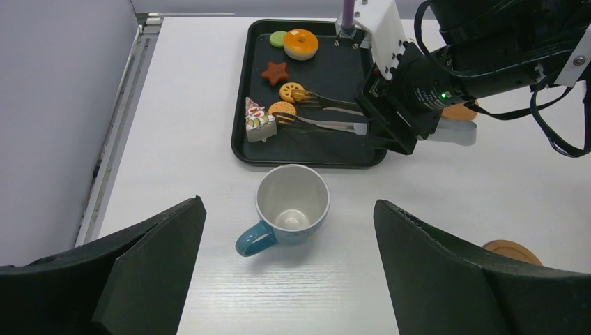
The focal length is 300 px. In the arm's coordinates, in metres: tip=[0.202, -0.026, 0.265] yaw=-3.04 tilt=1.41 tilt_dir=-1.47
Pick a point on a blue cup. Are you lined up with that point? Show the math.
Blue cup: at (292, 200)
Where the gripper would land if lowered vertically: (291, 288)
Gap right in the picture ≈ -0.001 m
Gap up in the picture ≈ 0.106 m
Picture right, in the arm's axes = (cos(yaw), sin(yaw)) = (cos(-3.04), sin(-3.04)) = (-0.995, -0.101)
Picture up, in the arm's axes = (-sin(yaw), cos(yaw)) = (0.101, -0.995)
Move = gap right * picture right + gap up * picture up = -0.001 * (-0.995, -0.101) + 0.106 * (0.101, -0.995) = (0.012, -0.105) m
New position = tip + move = (0.202, -0.026) + (0.012, -0.105) = (0.214, -0.131) m
Distance to move = sqrt(0.012^2 + (-0.105)^2) = 0.106 m
Lined up (within 0.02 m)? 0.106 >= 0.02, so no
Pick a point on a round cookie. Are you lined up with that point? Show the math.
Round cookie: at (288, 86)
Where the gripper would land if lowered vertically: (291, 288)
Gap right in the picture ≈ -0.014 m
Gap up in the picture ≈ 0.335 m
Picture right, in the arm's axes = (cos(yaw), sin(yaw)) = (cos(-3.04), sin(-3.04)) = (-0.995, -0.101)
Picture up, in the arm's axes = (-sin(yaw), cos(yaw)) = (0.101, -0.995)
Move = gap right * picture right + gap up * picture up = -0.014 * (-0.995, -0.101) + 0.335 * (0.101, -0.995) = (0.048, -0.332) m
New position = tip + move = (0.202, -0.026) + (0.048, -0.332) = (0.250, -0.358) m
Distance to move = sqrt(0.048^2 + (-0.332)^2) = 0.335 m
Lined up (within 0.02 m)? 0.335 >= 0.02, so no
